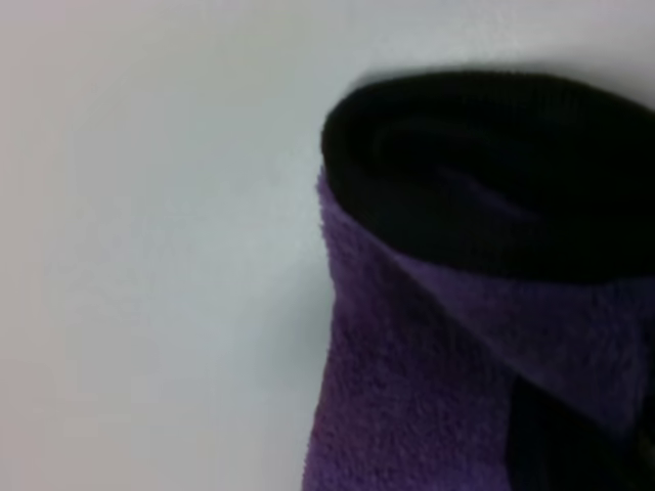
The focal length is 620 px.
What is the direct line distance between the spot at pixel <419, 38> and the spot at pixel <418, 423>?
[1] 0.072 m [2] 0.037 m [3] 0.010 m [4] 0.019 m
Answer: [1]
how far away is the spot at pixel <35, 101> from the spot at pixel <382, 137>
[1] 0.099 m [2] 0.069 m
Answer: [2]
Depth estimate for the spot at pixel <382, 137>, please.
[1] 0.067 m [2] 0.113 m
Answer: [2]
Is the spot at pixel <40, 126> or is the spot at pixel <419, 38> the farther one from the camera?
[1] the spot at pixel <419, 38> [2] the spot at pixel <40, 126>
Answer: [2]
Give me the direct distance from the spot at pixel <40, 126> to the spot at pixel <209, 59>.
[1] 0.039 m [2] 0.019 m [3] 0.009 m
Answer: [1]
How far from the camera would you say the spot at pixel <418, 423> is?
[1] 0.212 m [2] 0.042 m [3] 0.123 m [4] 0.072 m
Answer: [3]
